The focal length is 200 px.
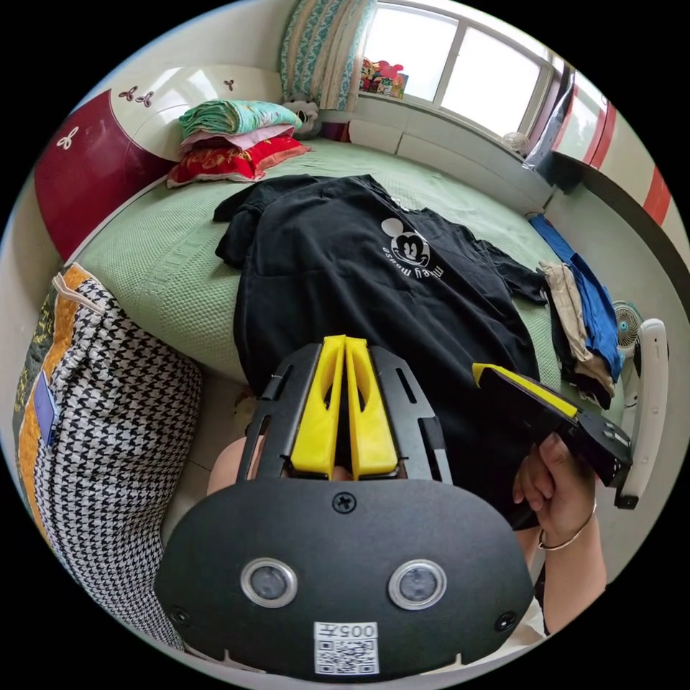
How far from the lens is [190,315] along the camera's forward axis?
26.4cm

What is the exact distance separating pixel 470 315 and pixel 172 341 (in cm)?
53.4

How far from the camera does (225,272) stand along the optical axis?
11.76 inches

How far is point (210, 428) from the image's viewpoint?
1.887 feet

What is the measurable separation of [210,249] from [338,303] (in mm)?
288

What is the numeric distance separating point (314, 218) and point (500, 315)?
1.400 feet

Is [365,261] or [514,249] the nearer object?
[365,261]

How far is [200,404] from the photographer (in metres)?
0.595

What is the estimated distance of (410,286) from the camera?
34.2 centimetres

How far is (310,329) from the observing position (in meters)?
0.283

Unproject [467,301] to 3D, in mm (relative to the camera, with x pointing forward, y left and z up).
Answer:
(354, -238, 98)

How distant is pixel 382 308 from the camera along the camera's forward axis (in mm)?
308

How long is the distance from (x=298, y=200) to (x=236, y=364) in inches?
13.52

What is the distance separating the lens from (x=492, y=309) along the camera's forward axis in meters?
0.355

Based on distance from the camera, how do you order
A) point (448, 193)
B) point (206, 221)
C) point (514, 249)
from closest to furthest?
1. point (206, 221)
2. point (514, 249)
3. point (448, 193)

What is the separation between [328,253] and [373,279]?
9.0 centimetres

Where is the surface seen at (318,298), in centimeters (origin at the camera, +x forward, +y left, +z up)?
(29.4, 4.5, 7.8)

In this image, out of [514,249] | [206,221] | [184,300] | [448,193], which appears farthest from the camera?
[448,193]

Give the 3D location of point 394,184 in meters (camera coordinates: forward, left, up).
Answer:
(0.610, -0.178, 0.640)

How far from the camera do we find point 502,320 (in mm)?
349

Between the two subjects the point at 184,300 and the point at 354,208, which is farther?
the point at 354,208

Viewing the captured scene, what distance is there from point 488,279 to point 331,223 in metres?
0.378
